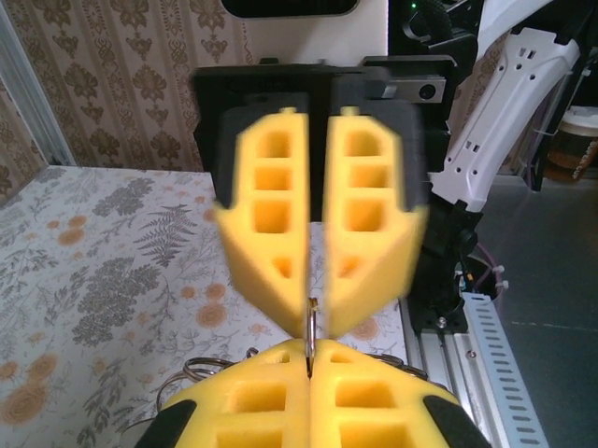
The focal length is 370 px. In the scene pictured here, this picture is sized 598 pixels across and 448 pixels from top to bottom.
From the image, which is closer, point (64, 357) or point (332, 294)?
point (332, 294)

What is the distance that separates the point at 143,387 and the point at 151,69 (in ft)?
1.867

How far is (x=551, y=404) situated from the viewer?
0.403m

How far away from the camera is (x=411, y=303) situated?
1.638ft

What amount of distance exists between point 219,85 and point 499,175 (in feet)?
2.515

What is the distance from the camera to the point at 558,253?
0.583m

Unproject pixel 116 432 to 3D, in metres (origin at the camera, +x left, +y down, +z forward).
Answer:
(0.195, 0.218, 0.378)

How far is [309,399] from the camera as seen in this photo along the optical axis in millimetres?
64

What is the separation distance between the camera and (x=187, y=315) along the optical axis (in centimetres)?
49.0

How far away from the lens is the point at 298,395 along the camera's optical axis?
6.5 centimetres

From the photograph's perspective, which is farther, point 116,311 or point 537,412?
point 116,311

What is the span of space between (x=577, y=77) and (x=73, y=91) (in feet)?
3.096

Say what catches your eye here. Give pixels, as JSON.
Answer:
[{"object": "keyring", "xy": [310, 328]}]

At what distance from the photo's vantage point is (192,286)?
0.529 metres

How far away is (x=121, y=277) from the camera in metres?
0.539

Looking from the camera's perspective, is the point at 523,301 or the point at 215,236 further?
the point at 215,236

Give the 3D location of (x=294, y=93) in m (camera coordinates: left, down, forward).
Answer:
(0.003, -0.046, 0.129)

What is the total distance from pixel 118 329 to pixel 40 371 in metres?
0.092
